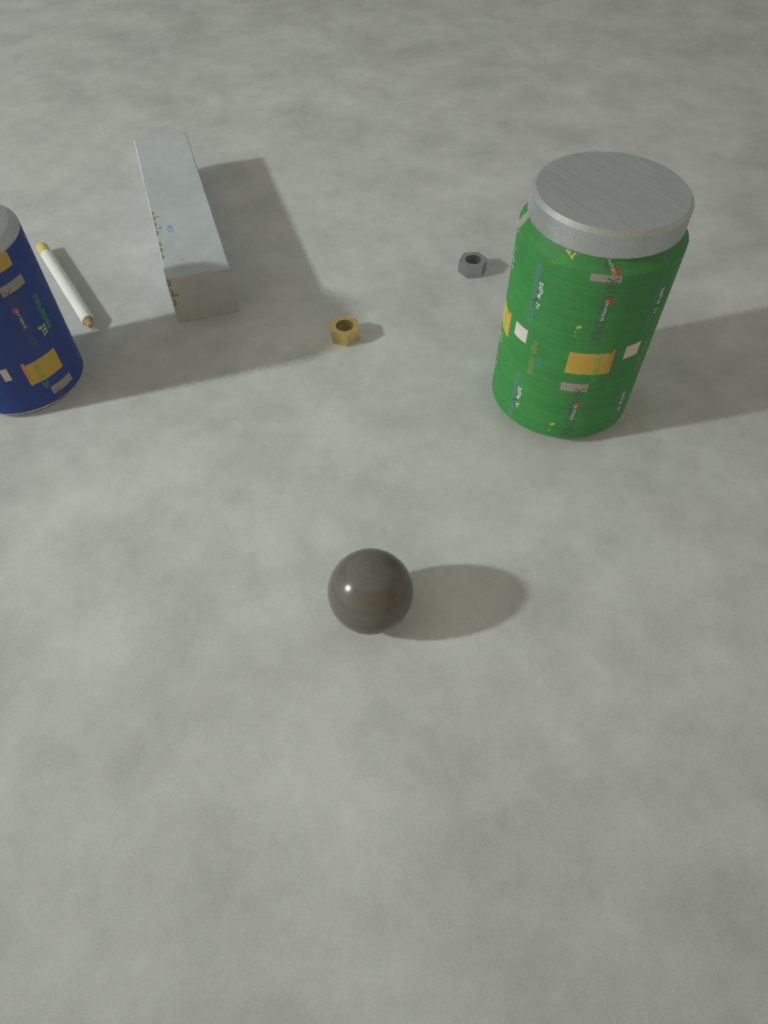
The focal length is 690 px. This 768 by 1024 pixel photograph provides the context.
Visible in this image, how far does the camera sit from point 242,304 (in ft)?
1.685

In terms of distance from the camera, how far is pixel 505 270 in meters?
0.538

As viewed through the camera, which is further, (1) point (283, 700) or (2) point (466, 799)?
(1) point (283, 700)

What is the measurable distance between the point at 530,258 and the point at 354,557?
0.177 m

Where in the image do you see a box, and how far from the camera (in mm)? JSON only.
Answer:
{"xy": [185, 229], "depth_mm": 507}

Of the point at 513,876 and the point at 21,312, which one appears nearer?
the point at 513,876

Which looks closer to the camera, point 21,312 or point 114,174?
point 21,312

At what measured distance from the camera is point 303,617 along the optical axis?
35.7 cm

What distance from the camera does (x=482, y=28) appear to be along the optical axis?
83.3 centimetres

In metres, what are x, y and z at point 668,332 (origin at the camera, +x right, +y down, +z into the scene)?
(0.204, -0.129, 0.492)

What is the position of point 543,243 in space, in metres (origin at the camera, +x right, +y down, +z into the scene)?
(0.079, -0.134, 0.342)

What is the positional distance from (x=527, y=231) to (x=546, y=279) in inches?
1.06

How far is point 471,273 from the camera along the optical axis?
0.528 meters

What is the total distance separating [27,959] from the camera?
268 millimetres

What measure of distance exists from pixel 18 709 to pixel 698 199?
0.639 m

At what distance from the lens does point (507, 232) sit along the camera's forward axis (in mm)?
569

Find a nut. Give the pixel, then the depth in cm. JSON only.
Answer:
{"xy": [472, 265], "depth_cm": 52.4}

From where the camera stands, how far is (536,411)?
16.28 inches
